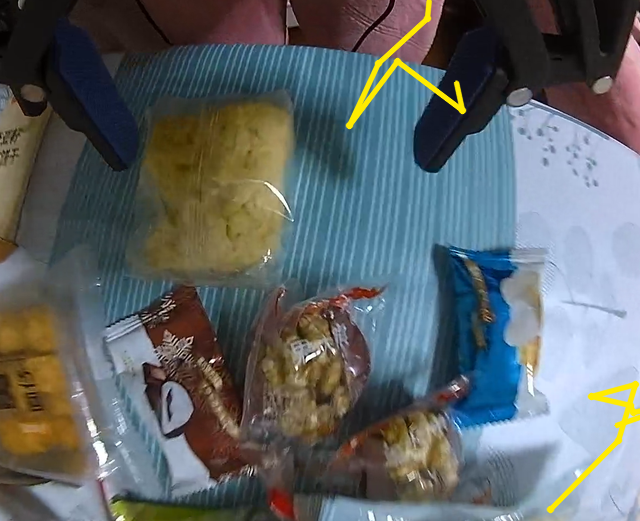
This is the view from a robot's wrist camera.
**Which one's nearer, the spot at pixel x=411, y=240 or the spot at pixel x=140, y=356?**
The spot at pixel x=140, y=356 is the nearer one.

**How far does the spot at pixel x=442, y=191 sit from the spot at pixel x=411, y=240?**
Approximately 0.039 m.

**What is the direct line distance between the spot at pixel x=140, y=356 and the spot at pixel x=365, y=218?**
Roughly 0.146 m.

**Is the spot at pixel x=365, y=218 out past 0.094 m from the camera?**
yes

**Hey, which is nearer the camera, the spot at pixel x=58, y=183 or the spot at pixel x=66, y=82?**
That's the spot at pixel x=66, y=82.

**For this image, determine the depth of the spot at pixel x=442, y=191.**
I'd say 0.199 m.

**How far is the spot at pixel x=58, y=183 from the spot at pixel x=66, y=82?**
That's roughly 0.167 m.

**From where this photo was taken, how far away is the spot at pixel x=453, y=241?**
The spot at pixel x=453, y=241 sits about 0.194 m away.

